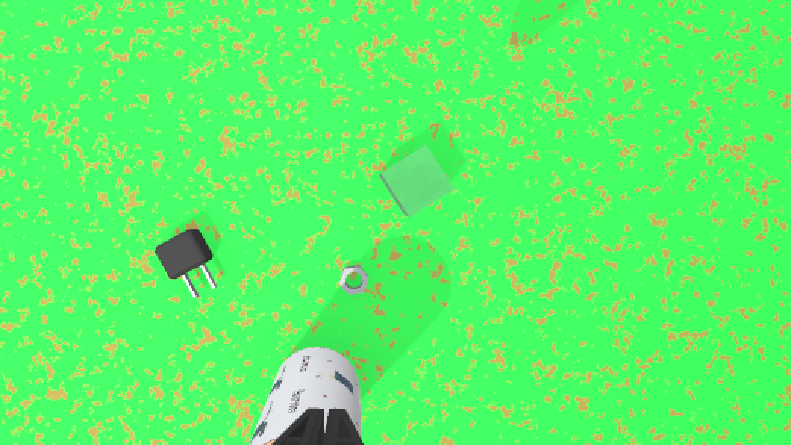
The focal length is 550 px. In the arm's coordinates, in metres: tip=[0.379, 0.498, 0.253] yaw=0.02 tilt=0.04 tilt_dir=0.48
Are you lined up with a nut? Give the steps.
Nut: at (358, 288)
Spot straight below the gripper: (341, 278)
Offset right in the image ≈ 0.010 m
Offset up in the image ≈ -0.006 m
Image right, in the arm's axes = (cos(yaw), sin(yaw)) = (cos(0.02), sin(0.02)) = (1.000, 0.020)
Image up, in the arm's axes = (-sin(yaw), cos(yaw)) = (-0.020, 1.000)
Move = offset right × image right + offset up × image up = 0.010 × (1.000, 0.020) + (-0.006) × (-0.020, 1.000) = (0.010, -0.006) m
Goal = tip + move = (0.379, 0.498) + (0.010, -0.006) = (0.389, 0.492) m
Length of the move = √(0.010² + (-0.006)²) = 0.012 m
Lined up (within 0.02 m)? 0.012 < 0.02, so yes
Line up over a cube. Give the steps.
Cube: at (415, 182)
Spot straight below the gripper: (341, 278)
Offset right in the image ≈ 0.043 m
Offset up in the image ≈ 0.058 m
Image right, in the arm's axes = (cos(yaw), sin(yaw)) = (cos(0.02), sin(0.02)) = (1.000, 0.020)
Image up, in the arm's axes = (-sin(yaw), cos(yaw)) = (-0.020, 1.000)
Move = offset right × image right + offset up × image up = 0.043 × (1.000, 0.020) + 0.058 × (-0.020, 1.000) = (0.042, 0.059) m
Goal = tip + move = (0.379, 0.498) + (0.042, 0.059) = (0.421, 0.557) m
Length of the move = √(0.042² + 0.059²) = 0.072 m
Lined up already (within 0.02 m)? 0.072 ≥ 0.02, so no
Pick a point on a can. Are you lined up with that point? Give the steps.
Can: at (303, 389)
Spot straight below the gripper: (341, 278)
Offset right in the image ≈ -0.018 m
Offset up in the image ≈ -0.044 m
Image right, in the arm's axes = (cos(yaw), sin(yaw)) = (cos(0.02), sin(0.02)) = (1.000, 0.020)
Image up, in the arm's axes = (-sin(yaw), cos(yaw)) = (-0.020, 1.000)
Move = offset right × image right + offset up × image up = -0.018 × (1.000, 0.020) + (-0.044) × (-0.020, 1.000) = (-0.017, -0.044) m
Goal = tip + move = (0.379, 0.498) + (-0.017, -0.044) = (0.362, 0.454) m
Length of the move = √((-0.017)² + (-0.044)²) = 0.047 m
Lined up (within 0.02 m)? 0.047 ≥ 0.02, so no
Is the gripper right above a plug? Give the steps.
Plug: at (185, 256)
Spot straight below the gripper: (341, 278)
Offset right in the image ≈ -0.092 m
Offset up in the image ≈ 0.016 m
Image right, in the arm's axes = (cos(yaw), sin(yaw)) = (cos(0.02), sin(0.02)) = (1.000, 0.020)
Image up, in the arm's axes = (-sin(yaw), cos(yaw)) = (-0.020, 1.000)
Move = offset right × image right + offset up × image up = -0.092 × (1.000, 0.020) + 0.016 × (-0.020, 1.000) = (-0.092, 0.014) m
Goal = tip + move = (0.379, 0.498) + (-0.092, 0.014) = (0.287, 0.512) m
Length of the move = √((-0.092)² + 0.014²) = 0.093 m
Lined up (within 0.02 m)? 0.093 ≥ 0.02, so no
